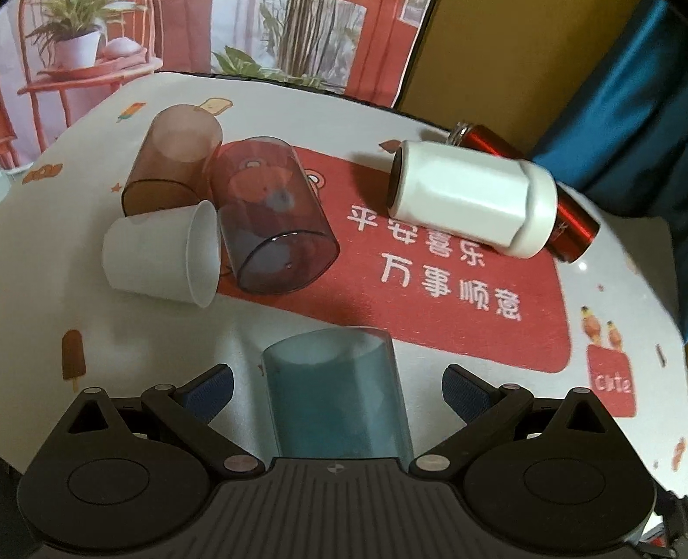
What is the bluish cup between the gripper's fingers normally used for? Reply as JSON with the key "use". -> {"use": "holding drinks"}
What depth does the camera see pixel (61,269) at? -> 18.5 cm
Which of the shiny red metal bottle at (576,227) and pixel (414,65) is at the front, depth-wise? -> the shiny red metal bottle at (576,227)
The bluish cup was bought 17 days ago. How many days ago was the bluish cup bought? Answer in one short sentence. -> The bluish cup was bought 17 days ago.
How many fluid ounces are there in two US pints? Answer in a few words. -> 32 US fluid ounces
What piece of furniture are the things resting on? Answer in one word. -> Table
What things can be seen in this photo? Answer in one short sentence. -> There are four cups, a white canister, a shiny red bottle, a printed table covering, some blue fabric and a black gripper.
